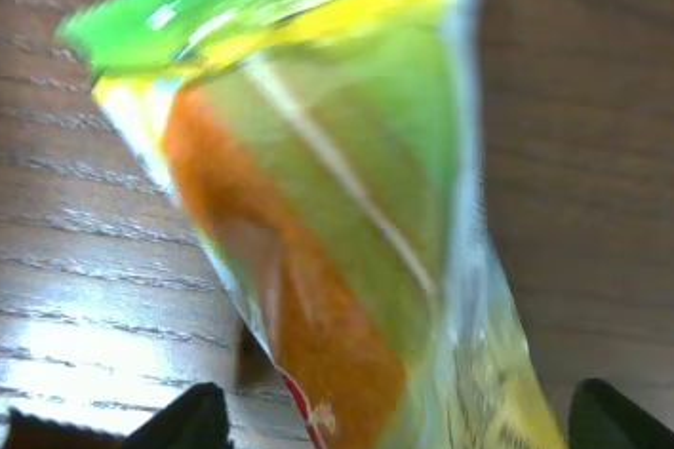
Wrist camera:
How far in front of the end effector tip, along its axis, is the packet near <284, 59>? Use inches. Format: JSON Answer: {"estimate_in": 0.6}
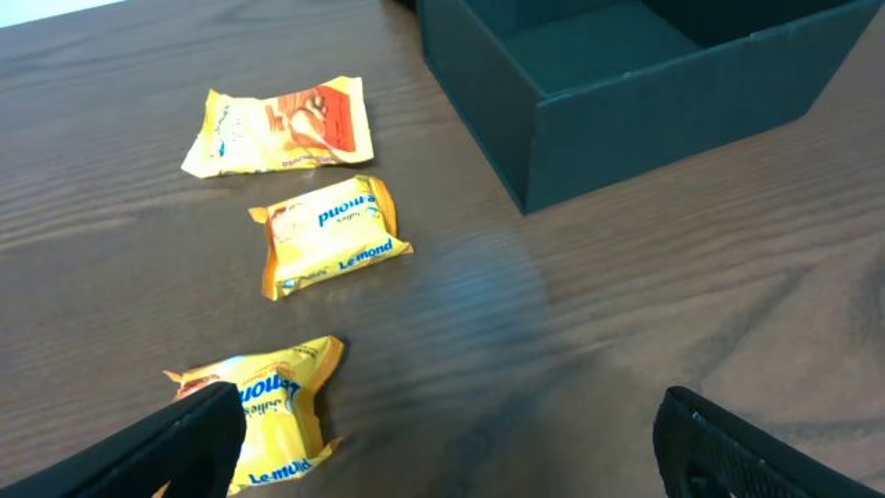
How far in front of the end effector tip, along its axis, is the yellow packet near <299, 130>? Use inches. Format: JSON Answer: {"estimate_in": 8.4}
